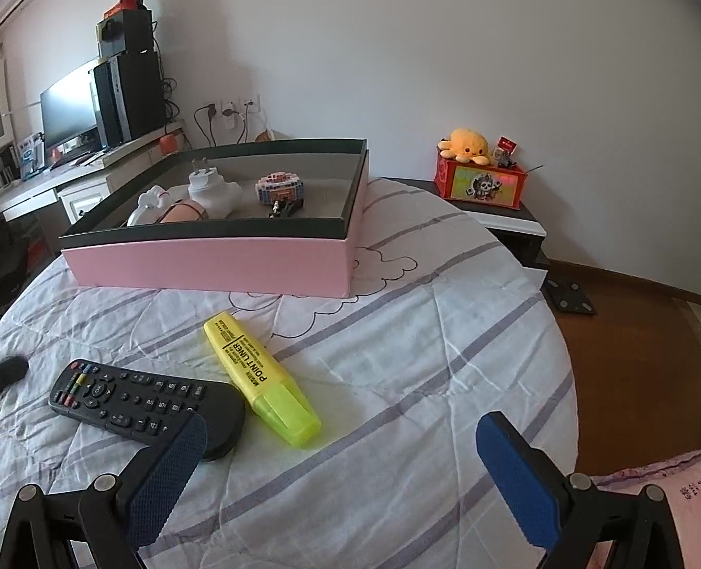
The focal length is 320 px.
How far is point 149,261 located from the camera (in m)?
0.219

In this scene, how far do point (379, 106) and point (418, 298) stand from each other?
1163 mm

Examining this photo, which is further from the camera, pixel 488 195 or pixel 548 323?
pixel 488 195

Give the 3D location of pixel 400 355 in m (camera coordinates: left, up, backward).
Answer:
(-0.029, -0.040, -0.180)

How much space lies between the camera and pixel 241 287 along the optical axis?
8.92 inches

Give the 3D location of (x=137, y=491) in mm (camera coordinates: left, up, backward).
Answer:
(52, -49, -53)

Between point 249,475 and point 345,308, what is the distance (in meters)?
0.122

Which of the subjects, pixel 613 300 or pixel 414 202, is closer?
pixel 414 202

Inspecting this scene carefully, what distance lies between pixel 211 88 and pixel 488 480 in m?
1.489

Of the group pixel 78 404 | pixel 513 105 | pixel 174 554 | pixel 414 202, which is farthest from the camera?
pixel 513 105

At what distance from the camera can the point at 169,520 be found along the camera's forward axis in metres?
0.099

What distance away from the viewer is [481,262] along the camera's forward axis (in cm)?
25.7

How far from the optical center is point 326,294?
22.3 cm

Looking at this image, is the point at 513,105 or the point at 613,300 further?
the point at 613,300

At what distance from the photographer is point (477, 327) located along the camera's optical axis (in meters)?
0.197

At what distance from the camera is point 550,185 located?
1233 mm

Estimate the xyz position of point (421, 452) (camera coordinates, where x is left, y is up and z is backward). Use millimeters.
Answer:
(-34, -76, -132)

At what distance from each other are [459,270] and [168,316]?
0.224m

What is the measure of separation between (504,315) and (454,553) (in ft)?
0.518

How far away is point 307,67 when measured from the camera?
1.046m

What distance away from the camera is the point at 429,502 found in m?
0.112

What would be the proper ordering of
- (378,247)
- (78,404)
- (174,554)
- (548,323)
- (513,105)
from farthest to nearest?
(513,105), (378,247), (548,323), (78,404), (174,554)

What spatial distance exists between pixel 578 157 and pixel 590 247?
0.517 meters
